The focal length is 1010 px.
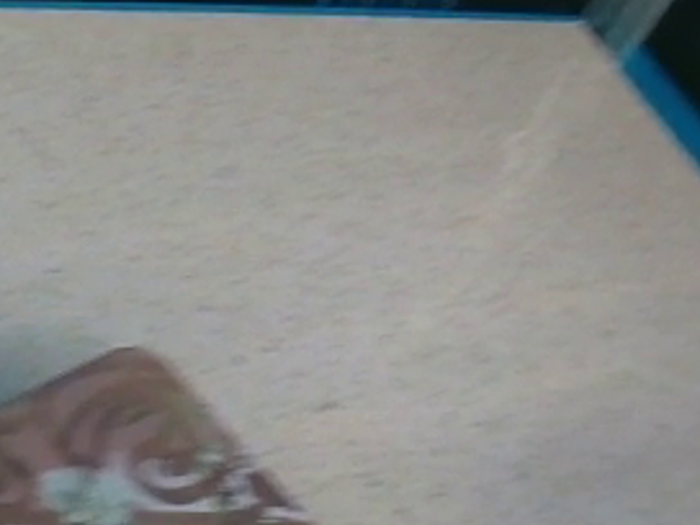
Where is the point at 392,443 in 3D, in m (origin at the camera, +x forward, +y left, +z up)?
(0.467, -0.020, -0.086)

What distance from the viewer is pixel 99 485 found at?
11.88 inches

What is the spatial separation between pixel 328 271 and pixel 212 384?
10.5cm

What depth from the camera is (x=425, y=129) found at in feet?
2.128

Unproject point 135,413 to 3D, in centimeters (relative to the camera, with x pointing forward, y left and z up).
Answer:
(32.4, 7.0, -4.9)

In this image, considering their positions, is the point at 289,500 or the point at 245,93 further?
the point at 245,93

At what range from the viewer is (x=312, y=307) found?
50.7cm

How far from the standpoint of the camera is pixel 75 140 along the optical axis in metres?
0.523

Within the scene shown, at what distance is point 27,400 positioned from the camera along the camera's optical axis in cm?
31.3

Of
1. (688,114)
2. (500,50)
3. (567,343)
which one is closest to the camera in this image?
(567,343)

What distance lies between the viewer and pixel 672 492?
516 mm

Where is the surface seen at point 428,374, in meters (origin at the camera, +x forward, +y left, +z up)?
(0.507, -0.040, -0.058)

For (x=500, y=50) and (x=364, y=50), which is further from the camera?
(x=500, y=50)

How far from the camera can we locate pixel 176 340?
46.0 centimetres

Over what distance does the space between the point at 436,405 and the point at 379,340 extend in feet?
0.145

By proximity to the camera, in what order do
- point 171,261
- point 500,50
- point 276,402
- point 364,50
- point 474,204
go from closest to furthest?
1. point 276,402
2. point 171,261
3. point 474,204
4. point 364,50
5. point 500,50

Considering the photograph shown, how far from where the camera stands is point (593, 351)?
0.567 meters

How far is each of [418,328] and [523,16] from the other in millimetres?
369

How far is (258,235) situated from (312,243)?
0.030 meters

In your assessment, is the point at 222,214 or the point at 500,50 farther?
the point at 500,50

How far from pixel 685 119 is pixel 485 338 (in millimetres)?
366

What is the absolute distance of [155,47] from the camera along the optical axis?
1.964ft

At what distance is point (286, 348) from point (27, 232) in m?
0.131
